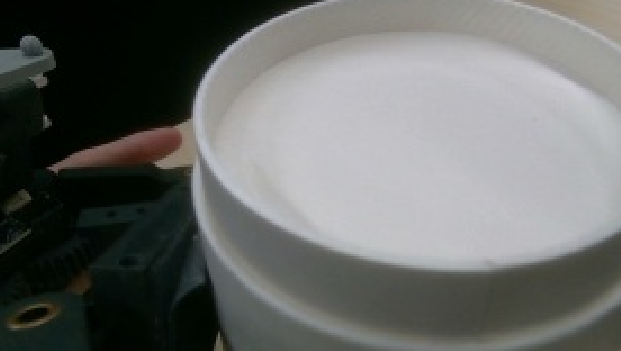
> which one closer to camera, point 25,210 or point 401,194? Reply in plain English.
That's point 401,194.
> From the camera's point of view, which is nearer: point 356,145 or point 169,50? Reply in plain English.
Point 356,145, by the look of it.
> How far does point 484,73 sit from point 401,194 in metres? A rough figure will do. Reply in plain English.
Roughly 0.03 m in a straight line.
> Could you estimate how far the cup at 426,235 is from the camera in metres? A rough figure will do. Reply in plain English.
0.06 m from the camera.
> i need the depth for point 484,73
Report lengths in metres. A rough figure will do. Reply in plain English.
Roughly 0.08 m.
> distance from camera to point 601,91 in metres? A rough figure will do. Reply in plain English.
0.07 m or so.
